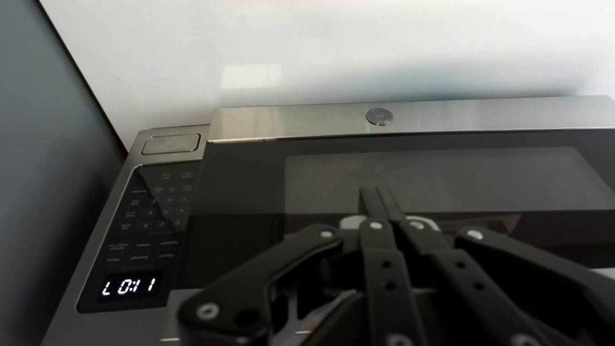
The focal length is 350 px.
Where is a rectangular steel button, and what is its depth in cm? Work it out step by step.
Position in the image: (182, 143)
Edges: (144, 146), (198, 142)
Size in the image = √((198 − 144)² + (146 − 142)²) = 54 px
Real size ≈ 6.4 cm
Depth = focal length × real size ÷ size in the image = 350 × 6.4 ÷ 54 = 41.5 cm
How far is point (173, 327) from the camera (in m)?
0.078
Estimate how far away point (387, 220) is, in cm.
13.9
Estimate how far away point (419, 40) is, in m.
0.401
